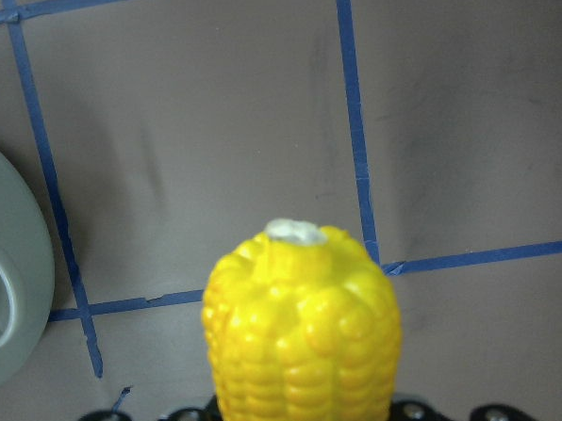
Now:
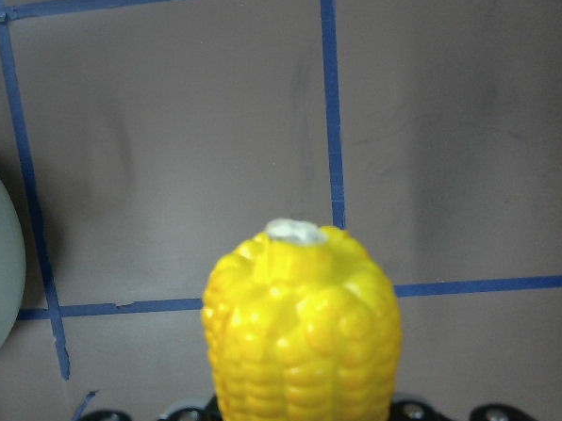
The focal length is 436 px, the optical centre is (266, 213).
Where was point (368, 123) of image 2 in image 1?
[388, 99]
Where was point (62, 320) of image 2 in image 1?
[92, 318]
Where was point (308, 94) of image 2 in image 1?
[327, 74]
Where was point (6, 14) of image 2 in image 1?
[18, 14]
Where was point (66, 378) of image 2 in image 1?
[99, 376]
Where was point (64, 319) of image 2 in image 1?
[94, 317]
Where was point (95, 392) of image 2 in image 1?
[129, 388]
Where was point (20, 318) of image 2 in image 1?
[50, 320]
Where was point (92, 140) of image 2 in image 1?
[113, 135]
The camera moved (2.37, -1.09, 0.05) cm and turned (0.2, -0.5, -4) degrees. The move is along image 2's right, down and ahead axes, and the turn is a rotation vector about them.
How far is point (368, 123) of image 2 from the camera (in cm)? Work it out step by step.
Match in image 1: (388, 99)
Lens distortion: small
Without the rotation = (388, 99) rotated by (-0.2, 0.5, 4) degrees = (400, 109)
Shift in x = 400 − 368 = 32 px
Pixels from centre = 400 − 266 = 134 px
Depth = (focal length × move right − pixels from centre × move ahead) / shift = (436 × 2.37 − 134 × 0.05) / 32 = (1033.32 − 6.7) / 32 = 1026.62 / 32 = 32.1 cm
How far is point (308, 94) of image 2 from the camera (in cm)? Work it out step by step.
Match in image 1: (327, 74)
Lens distortion: small
Without the rotation = (327, 74) rotated by (-0.2, 0.5, 4) degrees = (340, 80)
Shift in x = 340 − 308 = 32 px
Pixels from centre = 340 − 266 = 74 px
Depth = (focal length × move right − pixels from centre × move ahead) / shift = (436 × 2.37 − 74 × 0.05) / 32 = (1033.32 − 3.7) / 32 = 1029.62 / 32 = 32.2 cm
